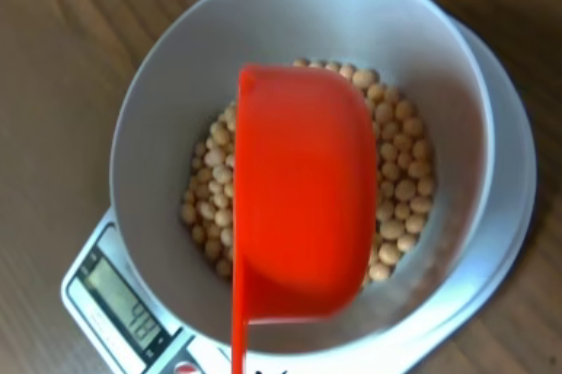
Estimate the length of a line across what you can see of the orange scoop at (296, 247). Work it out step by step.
Actual size ≈ 2.9 cm
Endpoints: (233, 245), (368, 250)
Size in pixels = √((368 − 233)² + (250 − 245)²) = 135 px
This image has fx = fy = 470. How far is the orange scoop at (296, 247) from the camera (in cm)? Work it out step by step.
Depth = focal length × actual size ÷ size in pixels = 470 × 2.9 ÷ 135 = 10.1 cm
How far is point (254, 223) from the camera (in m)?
0.094
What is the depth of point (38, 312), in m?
0.292
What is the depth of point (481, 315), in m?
0.192
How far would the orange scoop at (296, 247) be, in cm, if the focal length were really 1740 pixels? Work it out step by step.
Depth = focal length × actual size ÷ size in pixels = 1740 × 2.9 ÷ 135 = 37.4 cm
